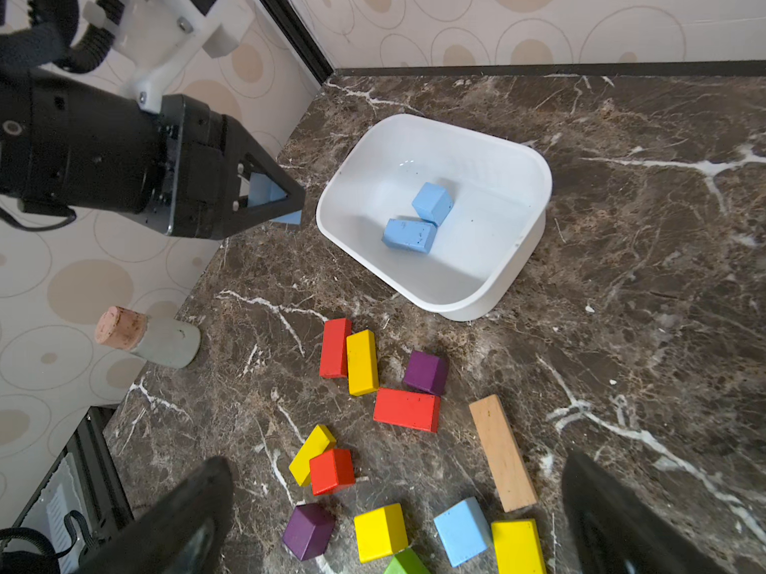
**Estimate how far from the lens the tan plank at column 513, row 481 is. (Unit: cm) Round it. Digits only.**
25

**gripper has to go left to reach the tan plank? Write 1 for yes and 0 for no.**
0

**How far in front of the end effector tip, along its axis, is the blue cube at column 463, row 526? (Unit: cm) Round it. Digits only.**
8

**Is the blue cube at column 463, row 526 further left than the gripper is? Write 1 for yes and 0 for no.**
0

